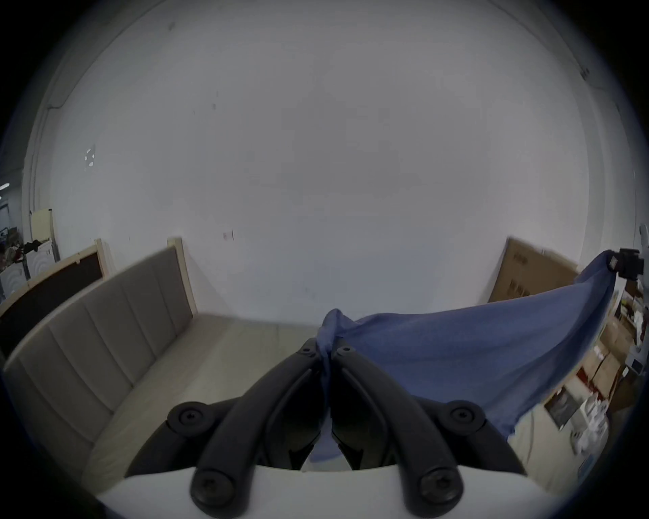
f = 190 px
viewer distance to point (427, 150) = 0.555m
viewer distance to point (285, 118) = 0.542m
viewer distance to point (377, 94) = 0.493m
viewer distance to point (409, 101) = 0.491m
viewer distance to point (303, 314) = 0.808m
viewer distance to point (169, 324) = 0.606m
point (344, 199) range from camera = 0.638m
